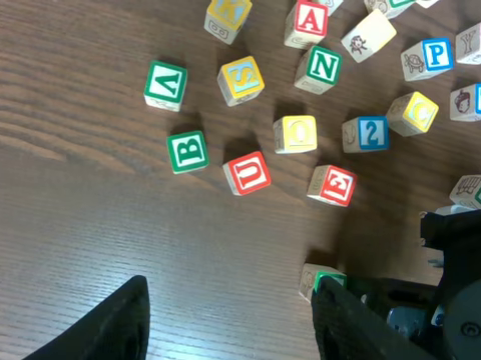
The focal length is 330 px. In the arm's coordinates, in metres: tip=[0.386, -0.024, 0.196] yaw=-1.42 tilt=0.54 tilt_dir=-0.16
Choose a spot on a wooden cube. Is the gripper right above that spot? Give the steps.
Wooden cube: pixel (372, 33)
Where the gripper would land: (186, 228)
Offset right in the picture ≈ 0.162 m
Offset up in the picture ≈ 0.181 m
Picture right, in the arm's axes = (cos(yaw), sin(yaw)) = (cos(-1.42), sin(-1.42)) = (0.150, -0.989)
Picture up, in the arm's axes = (-sin(yaw), cos(yaw)) = (0.989, 0.150)
Move = offset right · picture right + offset up · picture up = 0.162 · (0.150, -0.989) + 0.181 · (0.989, 0.150) = (0.203, -0.133) m
Target = tip + move = (0.386, -0.024) + (0.203, -0.133) = (0.589, -0.157) m
Length of the move = √(0.203² + (-0.133)²) = 0.243 m
Lined up (within 0.02 m)? 0.243 ≥ 0.02, so no
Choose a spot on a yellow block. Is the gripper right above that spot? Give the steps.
Yellow block: pixel (421, 111)
Where the gripper would land: (186, 228)
Offset right in the picture ≈ 0.213 m
Offset up in the picture ≈ 0.112 m
Picture right, in the arm's axes = (cos(yaw), sin(yaw)) = (cos(-1.42), sin(-1.42)) = (0.150, -0.989)
Picture up, in the arm's axes = (-sin(yaw), cos(yaw)) = (0.989, 0.150)
Move = offset right · picture right + offset up · picture up = 0.213 · (0.150, -0.989) + 0.112 · (0.989, 0.150) = (0.143, -0.194) m
Target = tip + move = (0.386, -0.024) + (0.143, -0.194) = (0.529, -0.218) m
Length of the move = √(0.143² + (-0.194)²) = 0.241 m
Lined up (within 0.02 m)? 0.241 ≥ 0.02, so no
